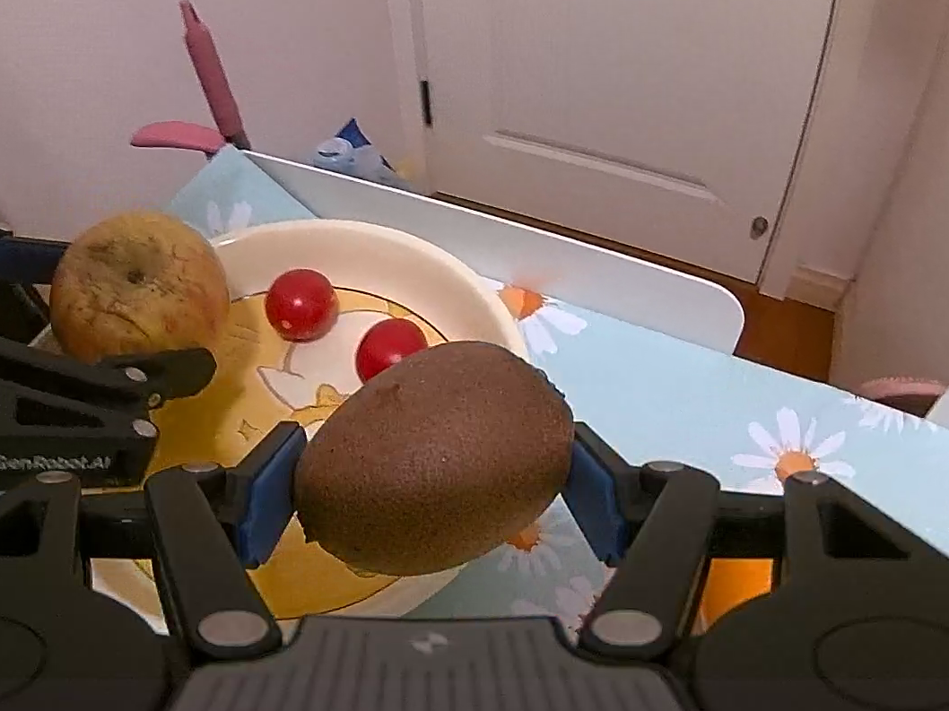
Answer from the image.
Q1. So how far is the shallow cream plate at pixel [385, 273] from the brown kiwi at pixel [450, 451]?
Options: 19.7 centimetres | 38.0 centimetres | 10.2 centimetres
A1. 19.7 centimetres

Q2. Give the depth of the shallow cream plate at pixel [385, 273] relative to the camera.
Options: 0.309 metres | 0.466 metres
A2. 0.309 metres

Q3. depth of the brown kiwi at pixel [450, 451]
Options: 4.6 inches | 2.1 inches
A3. 4.6 inches

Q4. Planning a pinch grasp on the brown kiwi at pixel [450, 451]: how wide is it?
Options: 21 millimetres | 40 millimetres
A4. 40 millimetres

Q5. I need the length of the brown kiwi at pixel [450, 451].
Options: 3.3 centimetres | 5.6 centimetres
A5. 5.6 centimetres

